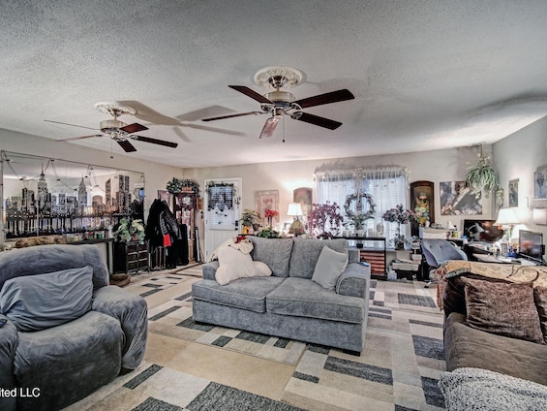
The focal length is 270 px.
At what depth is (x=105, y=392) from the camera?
1.98 meters

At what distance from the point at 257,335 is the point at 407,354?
143cm

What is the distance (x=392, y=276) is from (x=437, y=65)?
13.2 feet

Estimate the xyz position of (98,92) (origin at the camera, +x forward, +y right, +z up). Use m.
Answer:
(2.51, -1.65, 1.06)

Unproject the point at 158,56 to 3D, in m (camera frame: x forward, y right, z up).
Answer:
(1.95, -0.84, 1.08)

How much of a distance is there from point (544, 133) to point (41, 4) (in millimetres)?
4945

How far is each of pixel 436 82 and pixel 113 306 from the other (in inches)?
133

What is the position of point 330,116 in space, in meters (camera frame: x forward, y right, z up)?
(3.30, 0.68, 1.07)

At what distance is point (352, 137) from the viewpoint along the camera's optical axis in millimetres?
4263

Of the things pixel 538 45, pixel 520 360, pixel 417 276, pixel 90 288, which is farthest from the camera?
pixel 417 276

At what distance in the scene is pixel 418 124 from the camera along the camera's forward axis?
144 inches

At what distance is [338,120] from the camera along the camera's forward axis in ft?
11.4

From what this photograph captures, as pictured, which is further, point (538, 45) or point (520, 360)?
point (538, 45)

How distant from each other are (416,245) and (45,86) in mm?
5666

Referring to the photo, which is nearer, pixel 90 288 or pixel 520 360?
pixel 520 360

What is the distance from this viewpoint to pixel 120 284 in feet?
14.5

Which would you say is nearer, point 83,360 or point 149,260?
point 83,360

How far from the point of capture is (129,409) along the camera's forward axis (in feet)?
5.92

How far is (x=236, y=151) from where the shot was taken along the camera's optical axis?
5189 millimetres

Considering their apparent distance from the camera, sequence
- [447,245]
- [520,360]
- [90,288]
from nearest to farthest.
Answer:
[520,360]
[90,288]
[447,245]

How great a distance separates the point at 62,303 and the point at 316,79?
276 centimetres

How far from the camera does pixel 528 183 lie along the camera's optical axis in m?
3.72

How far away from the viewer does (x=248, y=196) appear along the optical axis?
6.70m
